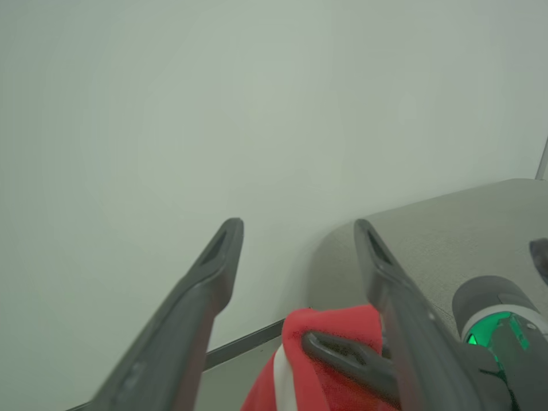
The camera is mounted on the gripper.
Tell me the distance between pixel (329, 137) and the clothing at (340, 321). roughly 58.3 cm
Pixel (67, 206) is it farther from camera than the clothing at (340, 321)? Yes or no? yes
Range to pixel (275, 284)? roughly 73.3 cm
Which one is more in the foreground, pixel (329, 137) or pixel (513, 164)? pixel (329, 137)
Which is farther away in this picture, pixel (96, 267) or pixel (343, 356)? pixel (96, 267)
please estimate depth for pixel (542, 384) roughly 9.8 cm
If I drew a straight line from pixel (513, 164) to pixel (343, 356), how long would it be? roughly 152.2 cm
